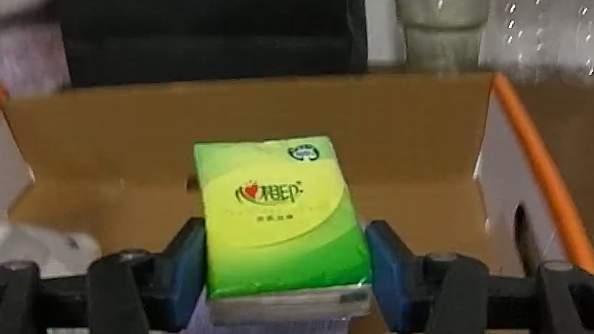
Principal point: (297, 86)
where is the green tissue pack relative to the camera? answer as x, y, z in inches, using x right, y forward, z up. (0.0, 4.7, -1.3)
